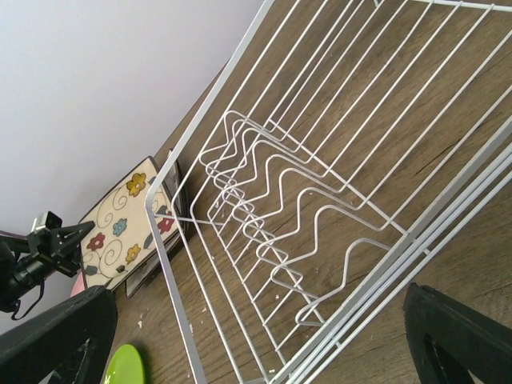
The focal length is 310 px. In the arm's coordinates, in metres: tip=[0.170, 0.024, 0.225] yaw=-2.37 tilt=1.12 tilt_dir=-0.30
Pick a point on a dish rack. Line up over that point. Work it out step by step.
Dish rack: pixel (318, 144)
Spot straight below the gripper: (465, 332)
Gap right in the image ~ -0.101 m
Gap up in the image ~ 0.215 m
Image right, in the arm's axes = (cos(yaw), sin(yaw)) = (cos(-2.37), sin(-2.37)) = (-0.717, -0.697)
Image up, in the arm's axes = (-sin(yaw), cos(yaw)) = (0.697, -0.717)
Move = gap right * image right + gap up * image up = -0.101 * (-0.717, -0.697) + 0.215 * (0.697, -0.717) = (0.222, -0.084) m
New position = tip + move = (0.170, 0.024) + (0.222, -0.084) = (0.392, -0.060) m
Distance to move = sqrt(0.222**2 + (-0.084)**2) = 0.237 m
Already lined up (within 0.02 m)? 0.237 >= 0.02, so no
